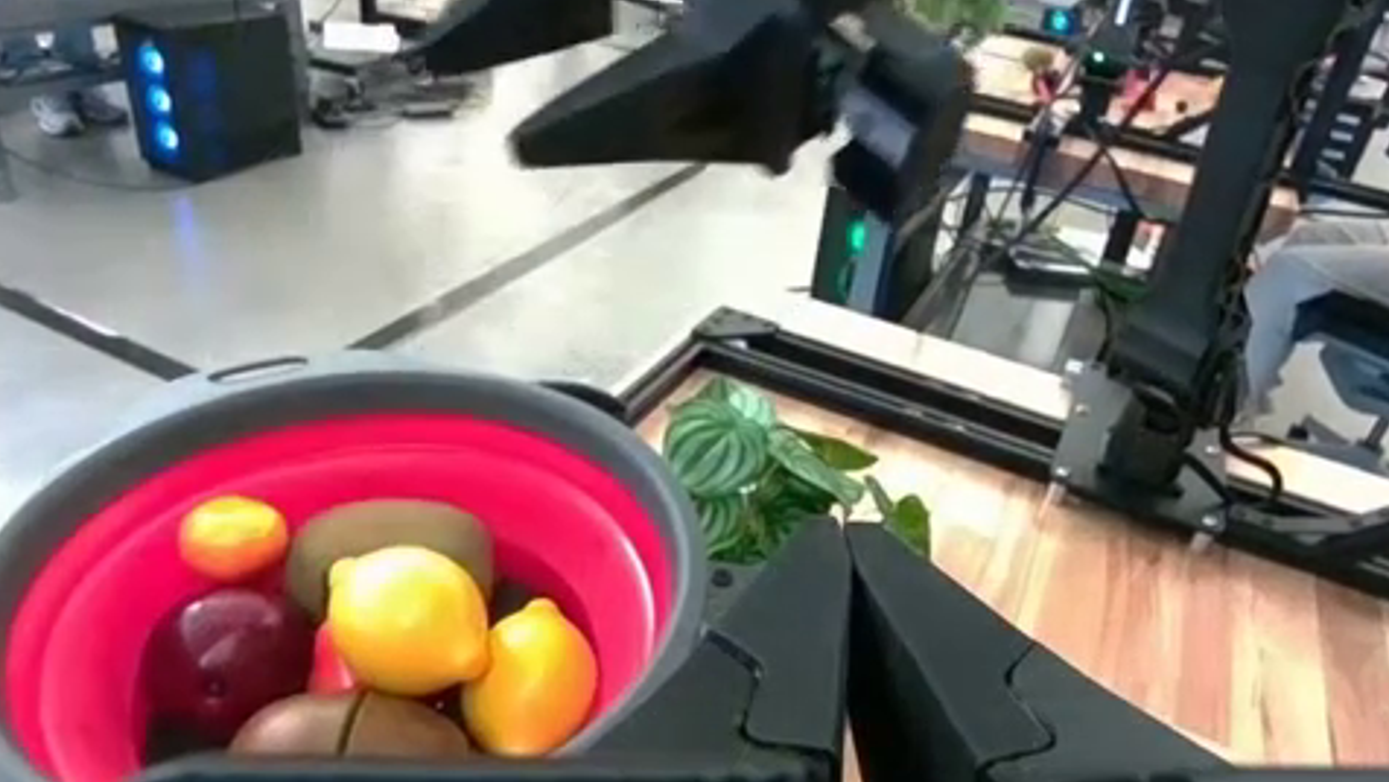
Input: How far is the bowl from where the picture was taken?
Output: Approximately 34.0cm
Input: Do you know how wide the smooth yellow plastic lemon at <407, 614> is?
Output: Approximately 4.2cm
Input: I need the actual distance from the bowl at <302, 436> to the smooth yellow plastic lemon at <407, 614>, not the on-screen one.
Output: Approximately 10.4cm
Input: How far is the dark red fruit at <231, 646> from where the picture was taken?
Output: Approximately 28.0cm
